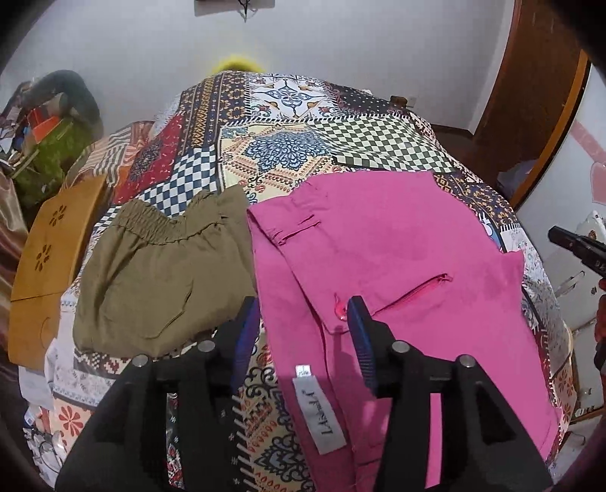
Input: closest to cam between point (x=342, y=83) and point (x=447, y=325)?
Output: Point (x=447, y=325).
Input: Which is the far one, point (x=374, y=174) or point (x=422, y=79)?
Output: Point (x=422, y=79).
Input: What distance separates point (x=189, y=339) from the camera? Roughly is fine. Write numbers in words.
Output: Eighteen centimetres.
